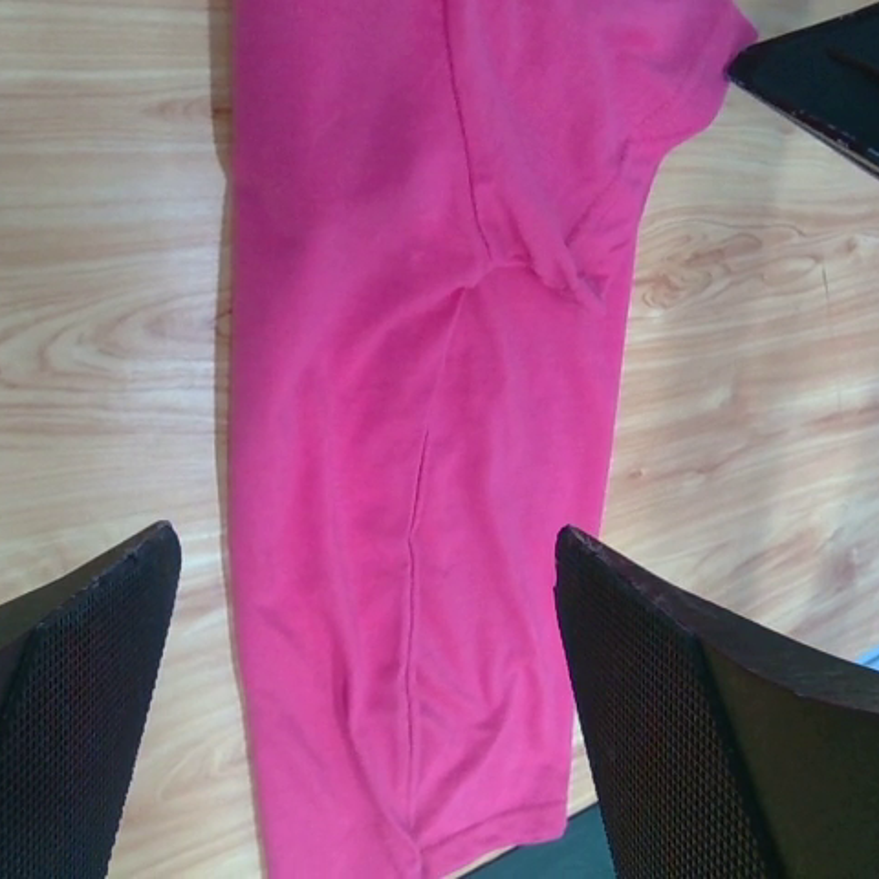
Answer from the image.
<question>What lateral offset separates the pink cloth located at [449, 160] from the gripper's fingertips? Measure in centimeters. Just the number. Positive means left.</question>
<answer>-3.0</answer>
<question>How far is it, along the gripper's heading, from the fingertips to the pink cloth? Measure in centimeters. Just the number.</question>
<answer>16.8</answer>
